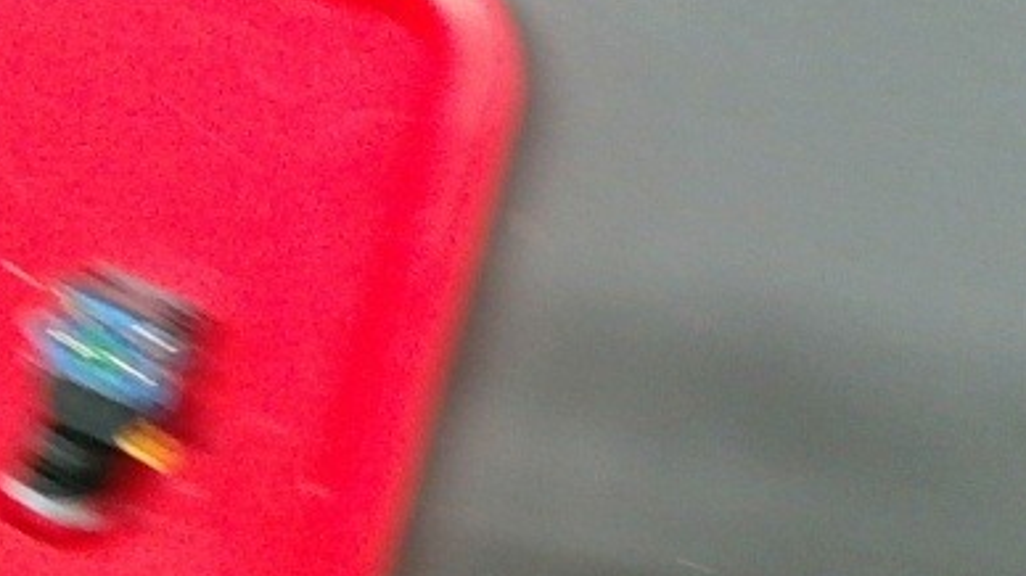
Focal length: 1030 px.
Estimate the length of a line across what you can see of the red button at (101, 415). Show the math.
True size: about 7.8 cm
Endpoints: (78, 530), (130, 277)
Size in the image = sqrt((130 - 78)^2 + (530 - 277)^2) = 258 px
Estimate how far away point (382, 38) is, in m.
0.27
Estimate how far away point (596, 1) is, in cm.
26.7
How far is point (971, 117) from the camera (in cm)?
27.3
